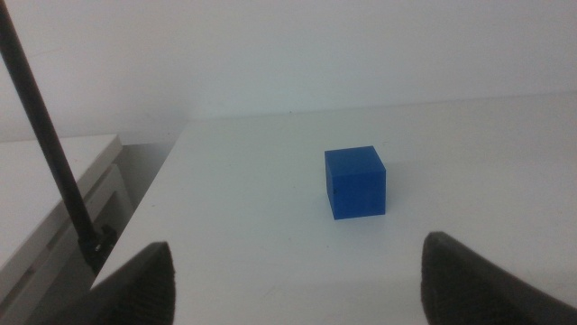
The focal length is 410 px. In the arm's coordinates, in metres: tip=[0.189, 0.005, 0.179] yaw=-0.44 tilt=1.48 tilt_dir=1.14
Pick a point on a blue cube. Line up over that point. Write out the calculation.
Blue cube: pixel (356, 183)
Where the gripper would land: below the image
Gap right in the image ≈ 0.050 m
Gap up in the image ≈ 0.235 m
Image right, in the arm's axes = (cos(yaw), sin(yaw)) = (cos(-0.44), sin(-0.44)) = (0.905, -0.426)
Image up, in the arm's axes = (-sin(yaw), cos(yaw)) = (0.426, 0.905)
Move = gap right × image right + gap up × image up = 0.050 × (0.905, -0.426) + 0.235 × (0.426, 0.905) = (0.145, 0.191) m
New position = tip + move = (0.189, 0.005) + (0.145, 0.191) = (0.334, 0.196) m
Length of the move = √(0.145² + 0.191²) = 0.240 m
Already lined up (within 0.02 m)? 0.240 ≥ 0.02, so no
